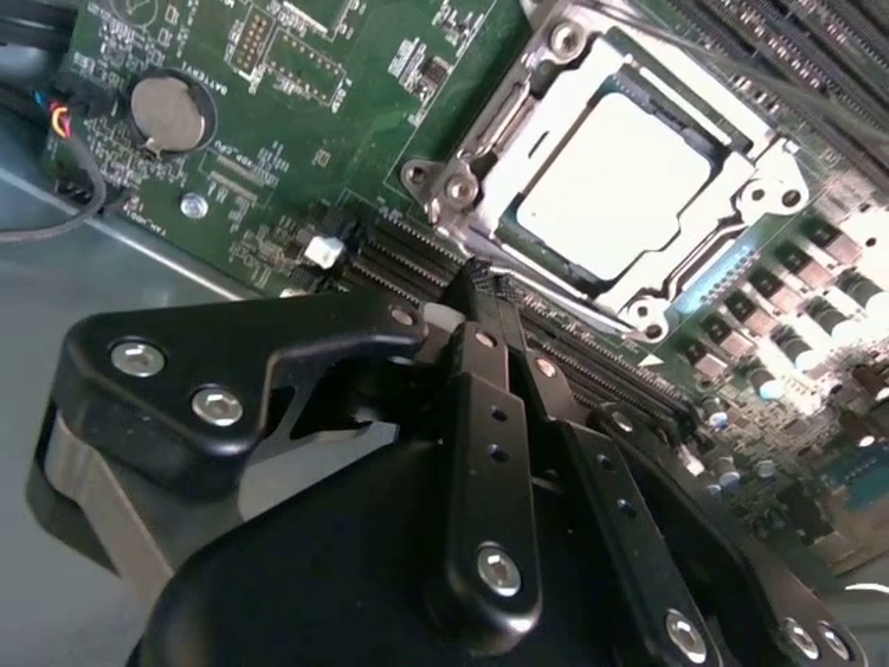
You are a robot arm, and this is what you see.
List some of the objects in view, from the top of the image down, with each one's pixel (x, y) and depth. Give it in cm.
1. green motherboard: [316, 102], 15.1 cm
2. black cable: [82, 153], 14.4 cm

